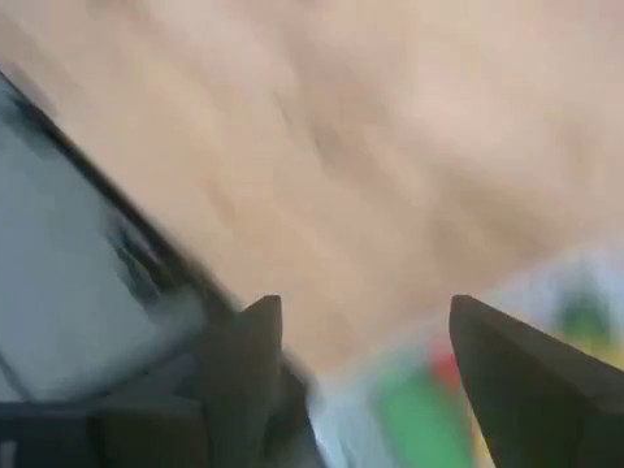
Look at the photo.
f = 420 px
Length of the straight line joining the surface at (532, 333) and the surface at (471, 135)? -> 7.9in
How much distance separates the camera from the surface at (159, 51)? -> 13.6in
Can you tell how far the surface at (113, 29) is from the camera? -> 14.2in
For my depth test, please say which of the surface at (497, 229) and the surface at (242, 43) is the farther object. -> the surface at (242, 43)
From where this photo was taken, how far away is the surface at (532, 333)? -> 3.2in
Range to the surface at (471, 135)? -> 10.1in
